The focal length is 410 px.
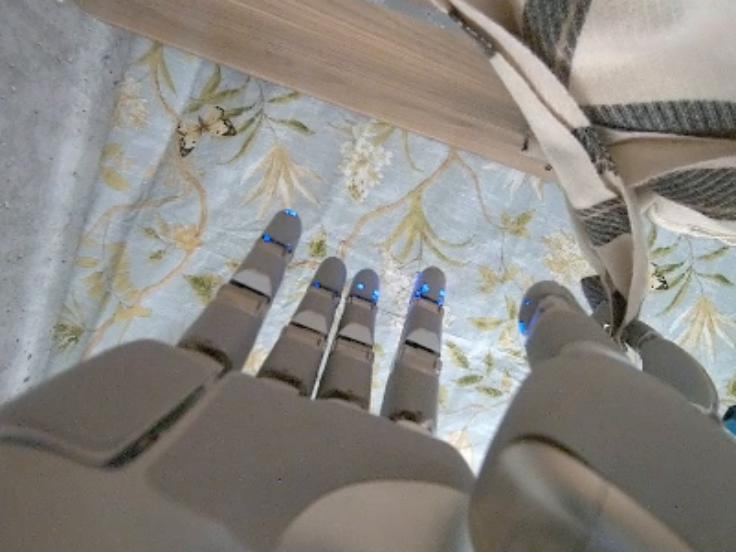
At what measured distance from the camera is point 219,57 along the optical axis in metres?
0.560

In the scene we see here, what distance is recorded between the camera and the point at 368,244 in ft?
1.974

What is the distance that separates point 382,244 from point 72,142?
44.3 centimetres

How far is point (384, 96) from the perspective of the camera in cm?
51.3

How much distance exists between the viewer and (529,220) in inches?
24.11

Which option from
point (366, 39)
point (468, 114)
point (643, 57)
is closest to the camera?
point (643, 57)

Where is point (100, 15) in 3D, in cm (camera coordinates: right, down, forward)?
(-34.1, -30.5, 55.0)

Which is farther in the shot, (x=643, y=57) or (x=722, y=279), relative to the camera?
(x=722, y=279)

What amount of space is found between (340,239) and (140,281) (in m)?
0.291

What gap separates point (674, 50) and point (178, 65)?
0.583 meters

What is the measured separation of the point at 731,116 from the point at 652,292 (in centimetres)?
44.5

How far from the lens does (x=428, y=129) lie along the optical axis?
565 mm

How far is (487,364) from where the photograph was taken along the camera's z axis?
60.8 centimetres

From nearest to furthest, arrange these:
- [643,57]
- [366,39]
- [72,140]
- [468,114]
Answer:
1. [643,57]
2. [366,39]
3. [468,114]
4. [72,140]

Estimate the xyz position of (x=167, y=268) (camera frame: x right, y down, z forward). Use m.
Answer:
(-0.286, -0.008, 0.593)

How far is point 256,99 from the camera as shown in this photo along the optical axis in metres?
0.595

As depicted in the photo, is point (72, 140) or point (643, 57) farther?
point (72, 140)

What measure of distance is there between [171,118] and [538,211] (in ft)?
1.783

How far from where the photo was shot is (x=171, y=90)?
1.941 ft

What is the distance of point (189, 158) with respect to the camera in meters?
0.593

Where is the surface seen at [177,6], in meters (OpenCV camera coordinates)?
(-0.206, -0.268, 0.465)

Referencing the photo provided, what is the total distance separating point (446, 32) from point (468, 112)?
0.138m
